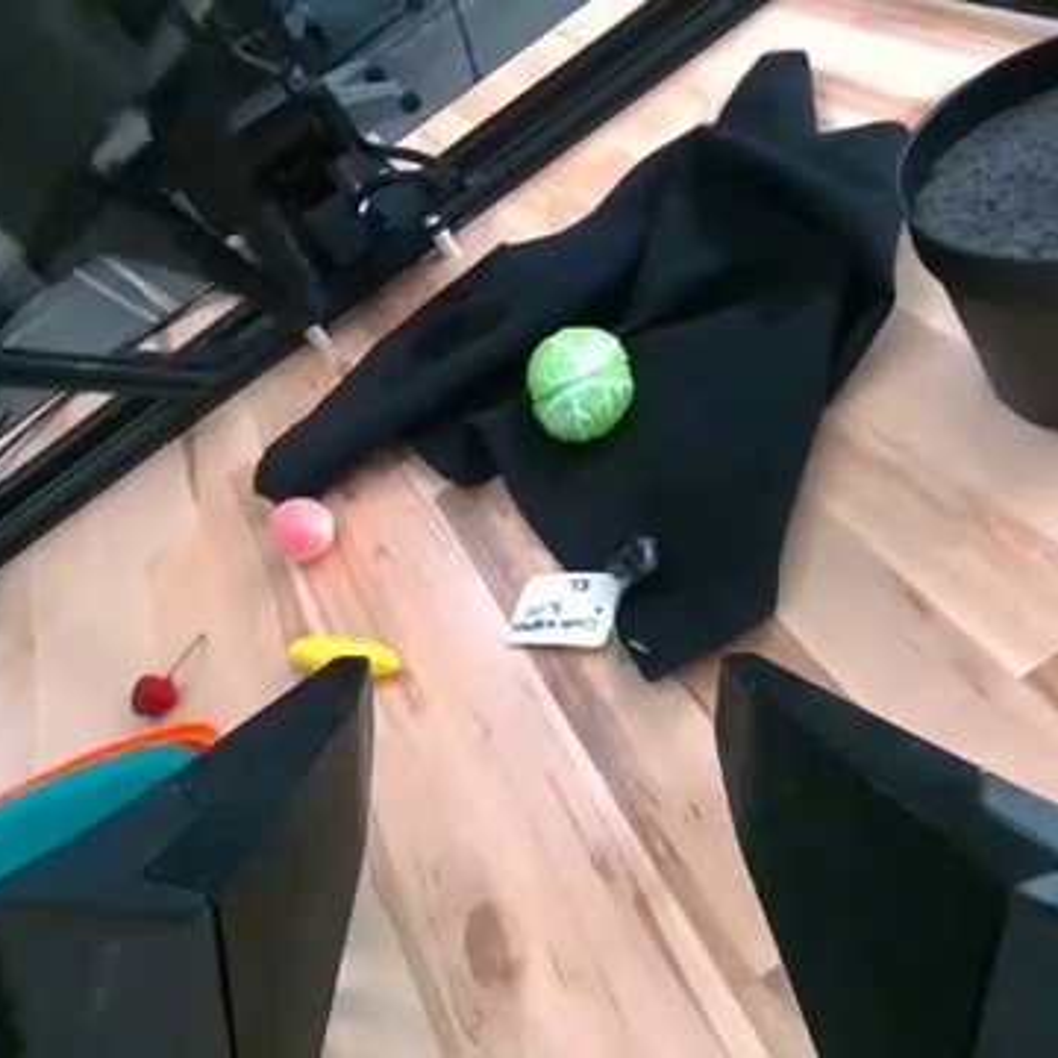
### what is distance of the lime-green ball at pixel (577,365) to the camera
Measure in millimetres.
440 mm

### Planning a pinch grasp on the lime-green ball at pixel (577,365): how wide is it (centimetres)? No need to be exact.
5 cm

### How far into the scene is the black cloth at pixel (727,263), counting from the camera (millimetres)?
462 mm

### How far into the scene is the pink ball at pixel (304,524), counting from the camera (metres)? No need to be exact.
0.50 m

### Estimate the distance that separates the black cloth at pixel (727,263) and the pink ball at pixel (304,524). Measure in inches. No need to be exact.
10 in

